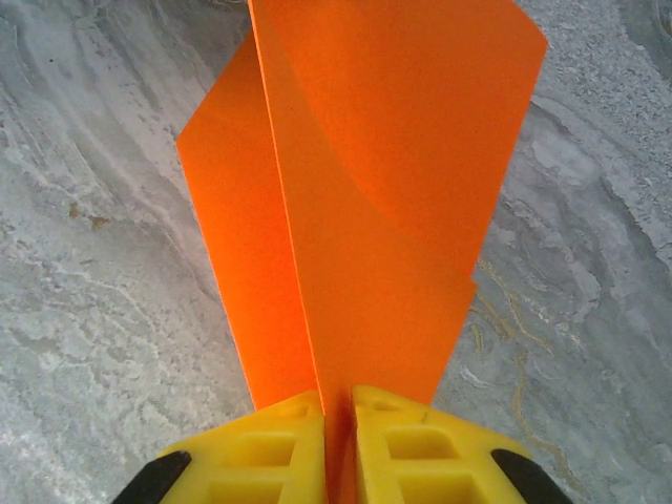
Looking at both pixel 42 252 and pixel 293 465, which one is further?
pixel 42 252

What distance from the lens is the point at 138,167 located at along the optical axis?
0.12m

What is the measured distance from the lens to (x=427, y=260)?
12.1 cm

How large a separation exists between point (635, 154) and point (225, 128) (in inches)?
5.54

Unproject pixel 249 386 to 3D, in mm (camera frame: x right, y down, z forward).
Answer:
(-23, 35, 107)

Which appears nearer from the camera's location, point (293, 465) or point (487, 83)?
point (293, 465)

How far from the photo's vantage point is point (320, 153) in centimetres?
12.2

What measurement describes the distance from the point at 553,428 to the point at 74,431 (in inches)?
4.95

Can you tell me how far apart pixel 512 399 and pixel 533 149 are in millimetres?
82

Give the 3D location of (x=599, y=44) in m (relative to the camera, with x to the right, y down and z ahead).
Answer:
(0.100, -0.080, 0.156)

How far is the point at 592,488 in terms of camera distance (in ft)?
0.36

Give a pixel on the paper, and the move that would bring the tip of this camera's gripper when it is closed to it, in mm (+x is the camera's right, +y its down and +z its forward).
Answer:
(389, 189), offset (15, -55, 33)

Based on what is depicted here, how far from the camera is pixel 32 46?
129mm

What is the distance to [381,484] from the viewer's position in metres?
0.06

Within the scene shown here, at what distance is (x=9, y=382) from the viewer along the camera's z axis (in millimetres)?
101

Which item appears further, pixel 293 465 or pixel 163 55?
pixel 163 55

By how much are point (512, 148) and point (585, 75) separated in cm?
4.8

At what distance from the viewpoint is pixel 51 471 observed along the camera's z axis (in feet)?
0.32
